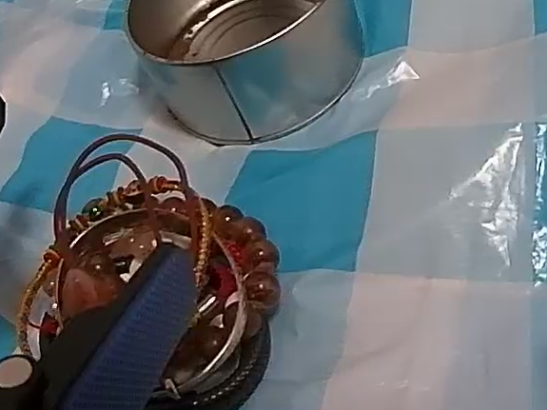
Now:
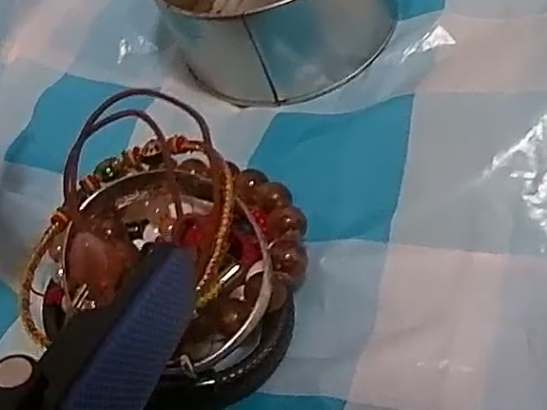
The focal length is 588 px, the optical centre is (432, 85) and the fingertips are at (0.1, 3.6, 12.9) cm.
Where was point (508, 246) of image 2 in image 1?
[466, 272]
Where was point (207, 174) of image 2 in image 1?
[185, 211]
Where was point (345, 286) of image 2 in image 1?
[316, 313]
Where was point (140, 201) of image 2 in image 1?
[125, 238]
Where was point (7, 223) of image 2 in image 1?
[2, 259]
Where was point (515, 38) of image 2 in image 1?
[473, 71]
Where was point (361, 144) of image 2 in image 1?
[329, 179]
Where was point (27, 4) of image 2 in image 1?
[12, 50]
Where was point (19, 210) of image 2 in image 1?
[14, 247]
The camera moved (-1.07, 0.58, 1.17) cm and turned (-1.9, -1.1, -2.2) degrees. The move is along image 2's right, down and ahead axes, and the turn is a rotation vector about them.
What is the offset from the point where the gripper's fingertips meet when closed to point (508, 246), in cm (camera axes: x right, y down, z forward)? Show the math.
Same point in image 1: (466, 272)
Lens distortion: small
With the camera's turn undone = (466, 272) rotated by (1.9, 1.1, 2.2) degrees = (470, 252)
Shift in x = 470 - 508 = -38 px
Pixels from centre = 470 - 432 = 38 px
Depth = (focal length * move right - pixels from centre * move ahead) / shift = (588 * (-1.07) - 38 * 1.17) / (-38) = (-629.16 - 44.46) / (-38) = -673.62 / (-38) = 17.7 cm
Right of the camera ≈ 2.4 cm
Down from the camera ≈ 5.0 cm
Offset = (right, down, depth) - fingertips = (2.4, 5.0, 17.7) - (0.1, 3.6, 12.9) = (2.3, 1.4, 4.8) cm
Would the fingertips close on that exact spot? no
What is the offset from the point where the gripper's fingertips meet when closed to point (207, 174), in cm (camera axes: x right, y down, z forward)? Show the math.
Same point in image 1: (185, 211)
Lens distortion: too large to triangulate
Depth by eye ≈ 18.1 cm
Right of the camera ≈ -7.4 cm
Down from the camera ≈ 2.9 cm
Offset = (right, down, depth) - fingertips = (-7.4, 2.9, 18.1) - (0.1, 3.6, 12.9) = (-7.5, -0.7, 5.2) cm
Would the fingertips close on that exact spot? no
